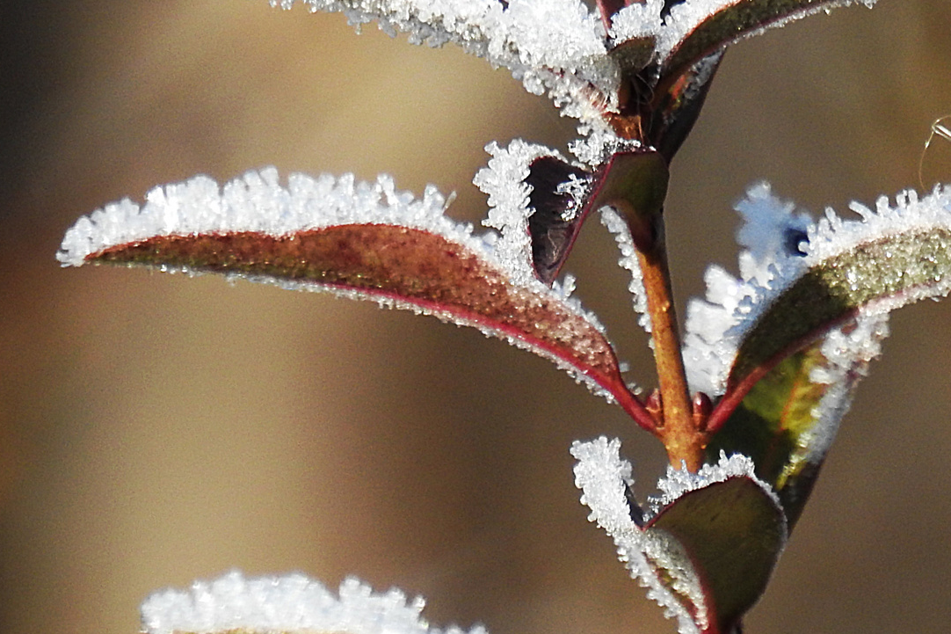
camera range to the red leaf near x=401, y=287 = 9.3 centimeters
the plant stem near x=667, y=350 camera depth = 9.2 centimeters
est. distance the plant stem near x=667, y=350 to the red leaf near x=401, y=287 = 1.5 centimeters
